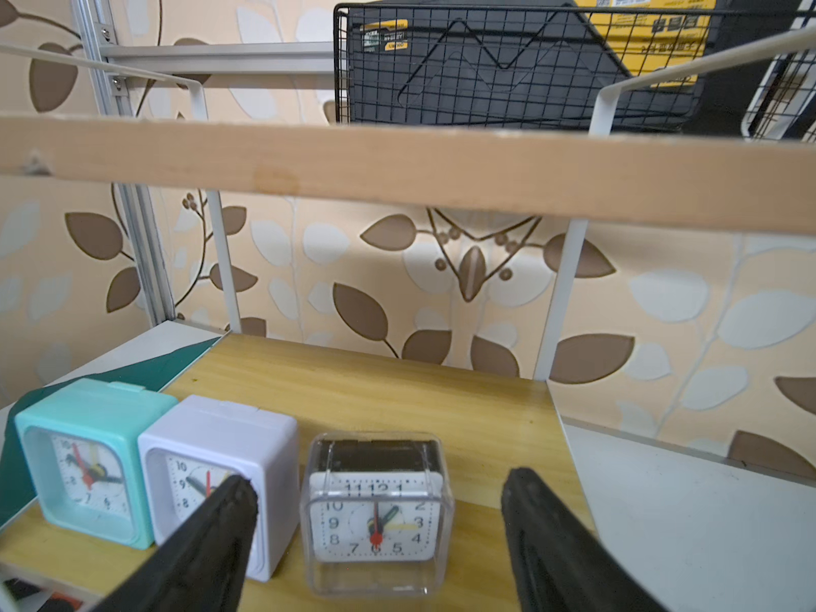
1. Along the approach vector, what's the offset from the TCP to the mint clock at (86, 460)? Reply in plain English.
Measured along the approach axis, the fingertips are short of the mint clock at (86, 460) by 1.6 in.
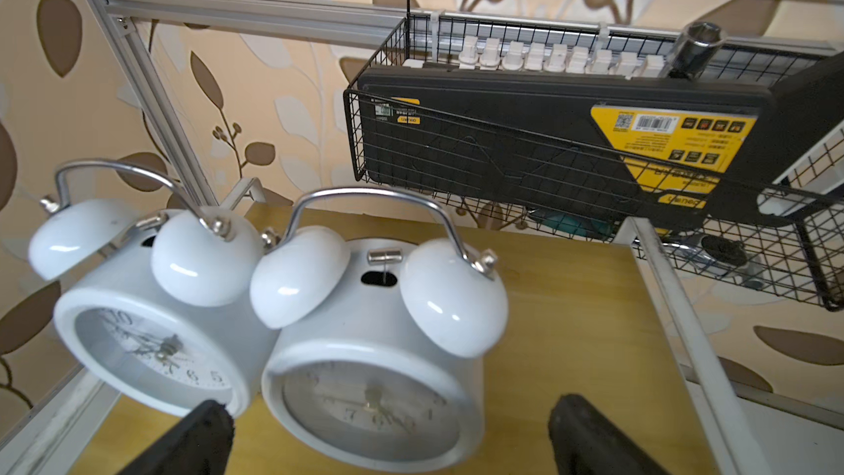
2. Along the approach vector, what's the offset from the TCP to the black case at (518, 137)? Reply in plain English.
Measured along the approach axis, the fingertips are short of the black case at (518, 137) by 6.6 in.
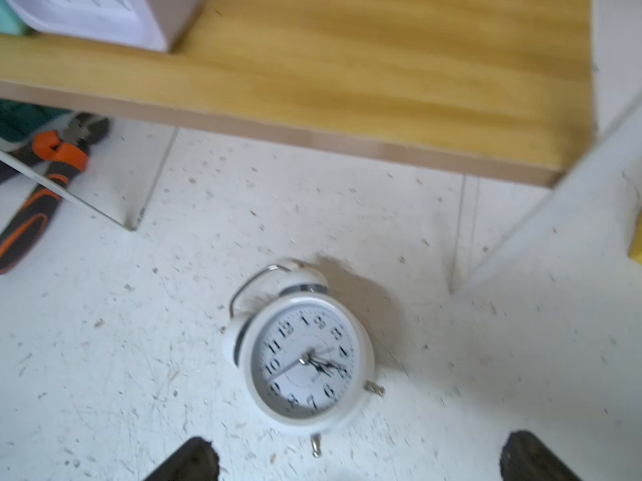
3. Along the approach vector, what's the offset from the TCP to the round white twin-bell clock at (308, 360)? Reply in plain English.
Measured along the approach axis, the fingertips are short of the round white twin-bell clock at (308, 360) by 3.9 in.
